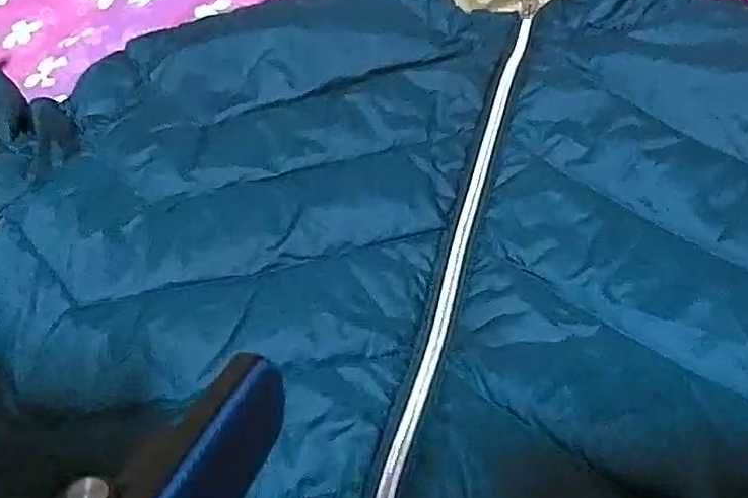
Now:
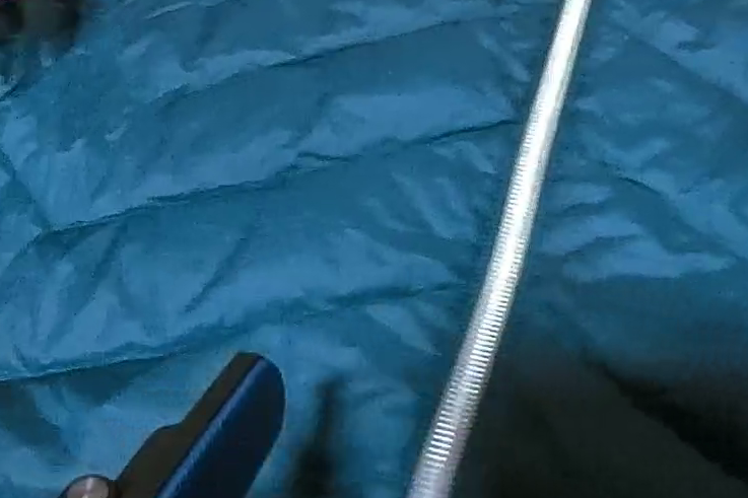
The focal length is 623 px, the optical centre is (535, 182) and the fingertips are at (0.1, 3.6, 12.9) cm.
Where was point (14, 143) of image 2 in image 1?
[37, 231]
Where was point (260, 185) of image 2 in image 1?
[252, 277]
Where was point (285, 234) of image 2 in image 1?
[274, 314]
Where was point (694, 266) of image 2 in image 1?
[571, 333]
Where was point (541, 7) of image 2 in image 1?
[463, 134]
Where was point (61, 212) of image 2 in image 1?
[86, 290]
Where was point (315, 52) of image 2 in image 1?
[287, 170]
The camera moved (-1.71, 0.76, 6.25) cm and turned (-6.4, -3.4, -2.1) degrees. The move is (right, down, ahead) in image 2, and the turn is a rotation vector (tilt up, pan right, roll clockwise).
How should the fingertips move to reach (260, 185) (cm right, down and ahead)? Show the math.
Same point in image 1: (252, 277)
Lens distortion: too large to triangulate
Estimated depth ≈ 17.3 cm
Right of the camera ≈ -8.2 cm
Down from the camera ≈ 0.1 cm
Offset = (right, down, depth) - fingertips = (-8.2, 0.1, 17.3) - (0.1, 3.6, 12.9) = (-8.3, -3.5, 4.4) cm
Between the fingers? no
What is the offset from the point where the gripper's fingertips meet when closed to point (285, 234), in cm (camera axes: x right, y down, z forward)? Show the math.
Same point in image 1: (274, 314)
Lens distortion: too large to triangulate
Estimated depth ≈ 16.3 cm
Right of the camera ≈ -6.9 cm
Down from the camera ≈ 1.4 cm
Offset = (right, down, depth) - fingertips = (-6.9, 1.4, 16.3) - (0.1, 3.6, 12.9) = (-7.0, -2.2, 3.4) cm
Between the fingers? no
